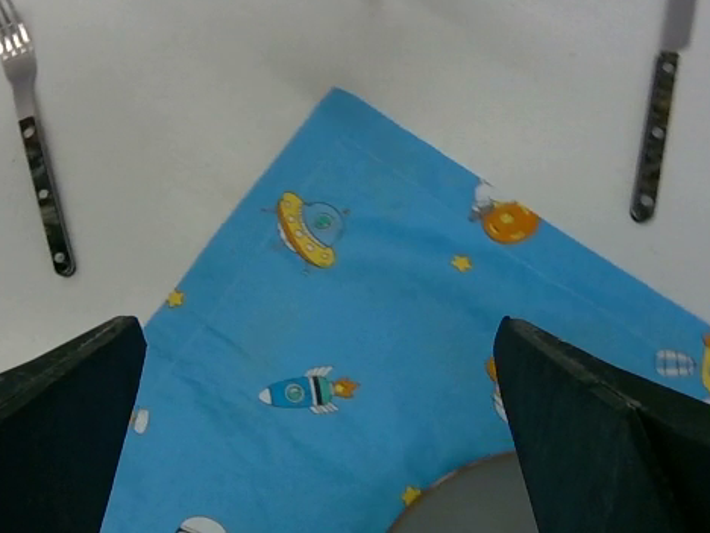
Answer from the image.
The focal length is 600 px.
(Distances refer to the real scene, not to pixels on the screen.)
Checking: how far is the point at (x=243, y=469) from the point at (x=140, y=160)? 21.1 centimeters
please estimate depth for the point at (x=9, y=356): 37.0 centimeters
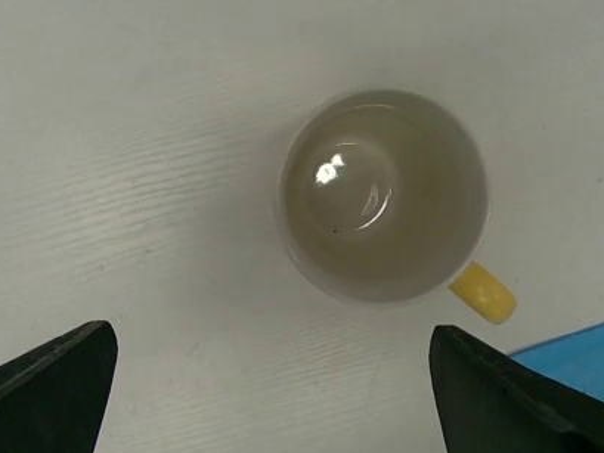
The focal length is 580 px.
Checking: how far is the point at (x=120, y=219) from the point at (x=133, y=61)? 7.9 centimeters
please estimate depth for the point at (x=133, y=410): 31.0 centimeters
